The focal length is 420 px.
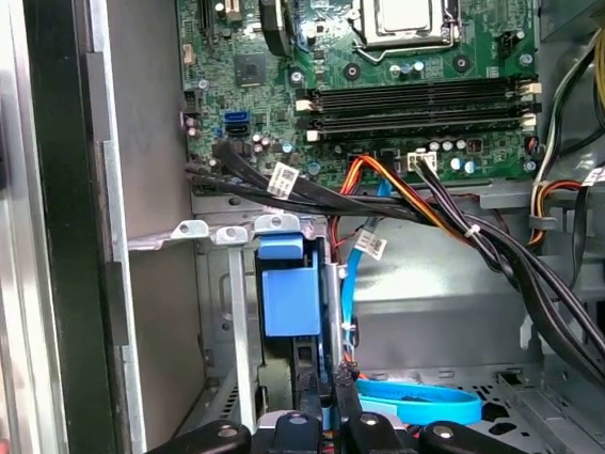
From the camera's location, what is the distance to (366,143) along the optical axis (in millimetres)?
291

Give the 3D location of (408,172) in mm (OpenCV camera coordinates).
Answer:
(72, -37, 289)

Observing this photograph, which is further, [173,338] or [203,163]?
[203,163]

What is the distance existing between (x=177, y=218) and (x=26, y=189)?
0.149 m

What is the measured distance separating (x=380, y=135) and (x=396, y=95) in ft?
0.098

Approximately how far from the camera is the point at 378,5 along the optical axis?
0.934 feet

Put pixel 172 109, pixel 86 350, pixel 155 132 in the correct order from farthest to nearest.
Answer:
pixel 172 109, pixel 155 132, pixel 86 350

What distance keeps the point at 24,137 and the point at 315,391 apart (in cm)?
30.6

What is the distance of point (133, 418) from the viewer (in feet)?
0.521

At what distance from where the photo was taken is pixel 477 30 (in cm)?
28.6

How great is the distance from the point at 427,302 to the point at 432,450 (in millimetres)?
222

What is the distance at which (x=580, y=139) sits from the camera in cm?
29.4

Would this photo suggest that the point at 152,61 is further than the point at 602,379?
Yes

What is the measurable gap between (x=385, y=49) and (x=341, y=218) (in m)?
0.124

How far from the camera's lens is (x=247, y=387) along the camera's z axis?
17.0 cm

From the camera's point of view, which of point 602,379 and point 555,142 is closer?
point 602,379

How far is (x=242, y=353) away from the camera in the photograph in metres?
0.169

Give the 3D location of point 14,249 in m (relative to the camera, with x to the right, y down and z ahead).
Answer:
(-0.230, 0.018, 0.332)

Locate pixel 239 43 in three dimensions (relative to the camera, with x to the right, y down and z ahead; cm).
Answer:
(-4.4, -12.9, 29.4)

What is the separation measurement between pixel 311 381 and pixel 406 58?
225 mm

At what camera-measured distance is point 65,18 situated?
0.467 feet

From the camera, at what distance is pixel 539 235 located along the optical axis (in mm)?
267

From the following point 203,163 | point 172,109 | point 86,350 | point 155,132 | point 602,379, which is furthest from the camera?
point 203,163
